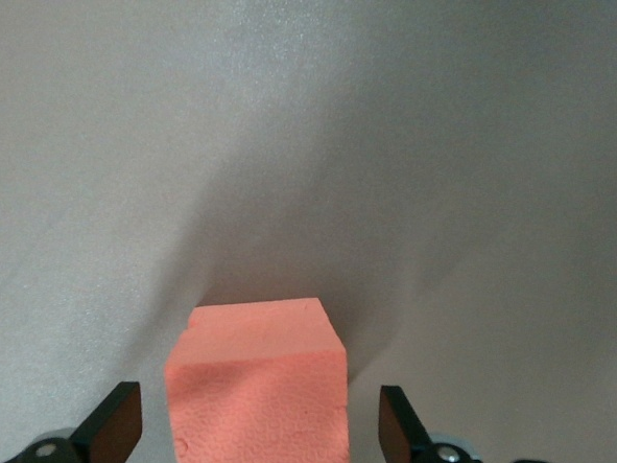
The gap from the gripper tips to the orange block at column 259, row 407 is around 4 centimeters.
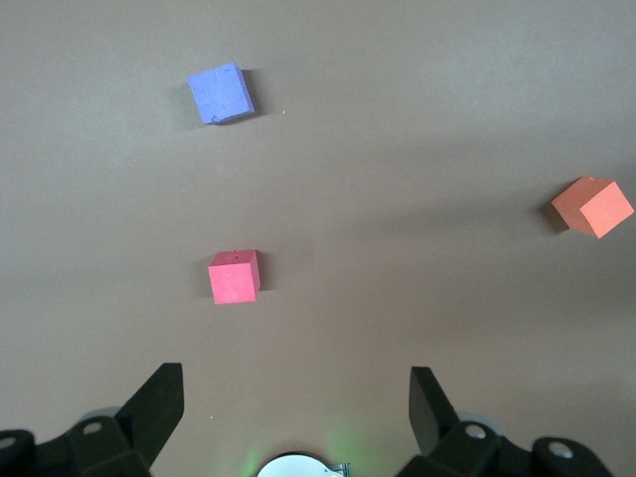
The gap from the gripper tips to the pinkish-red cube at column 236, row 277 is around 40 centimeters.
